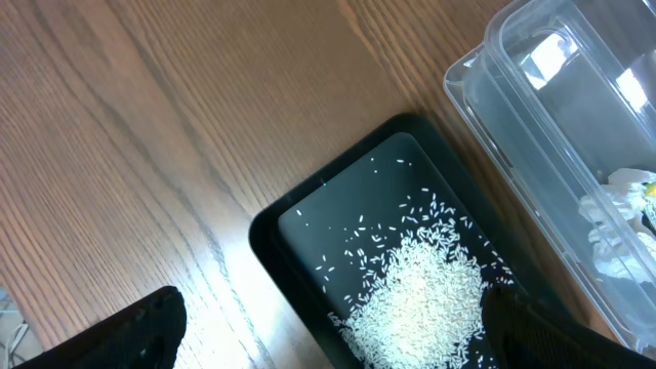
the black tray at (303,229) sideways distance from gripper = left: 2.5 centimetres
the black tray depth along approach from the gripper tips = 20.2 centimetres
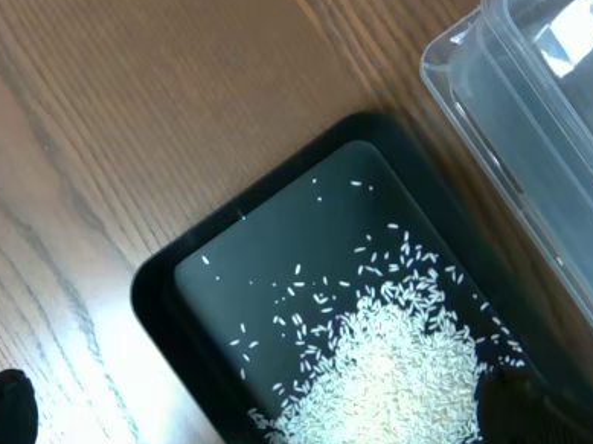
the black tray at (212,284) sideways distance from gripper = left: 2.5 centimetres
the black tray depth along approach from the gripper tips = 20.2 centimetres
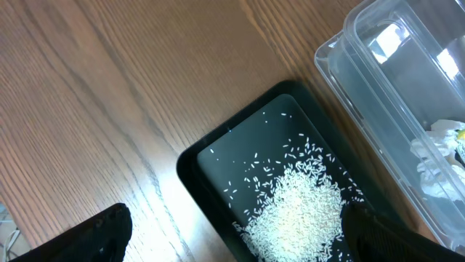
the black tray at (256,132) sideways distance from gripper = right: 3.0 centimetres
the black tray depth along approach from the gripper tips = 21.8 centimetres
